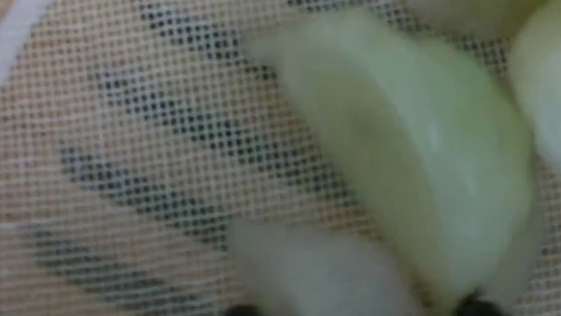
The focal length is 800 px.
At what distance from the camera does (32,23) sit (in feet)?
0.436

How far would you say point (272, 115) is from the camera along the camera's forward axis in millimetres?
127

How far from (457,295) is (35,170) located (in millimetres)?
67

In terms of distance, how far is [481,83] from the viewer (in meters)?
0.113

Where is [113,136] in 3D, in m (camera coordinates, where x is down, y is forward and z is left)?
(-0.003, 0.129, 0.026)

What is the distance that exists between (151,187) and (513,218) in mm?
55

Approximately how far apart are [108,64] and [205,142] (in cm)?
2.0

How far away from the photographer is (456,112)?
4.34 inches

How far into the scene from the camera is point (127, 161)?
0.420 ft

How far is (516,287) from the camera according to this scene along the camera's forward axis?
117mm

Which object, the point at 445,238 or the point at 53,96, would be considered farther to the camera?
the point at 53,96

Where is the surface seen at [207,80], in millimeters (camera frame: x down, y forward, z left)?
(-12, 129, 12)

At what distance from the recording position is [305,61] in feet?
0.385

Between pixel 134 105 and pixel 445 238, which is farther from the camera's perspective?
pixel 134 105

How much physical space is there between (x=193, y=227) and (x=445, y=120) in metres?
0.042

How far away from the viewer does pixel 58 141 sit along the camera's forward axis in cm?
12.9

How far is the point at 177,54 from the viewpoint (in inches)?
5.14

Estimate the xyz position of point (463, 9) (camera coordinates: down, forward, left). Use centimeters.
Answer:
(-2.3, 12.4, -2.8)

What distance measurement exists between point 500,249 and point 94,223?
61mm
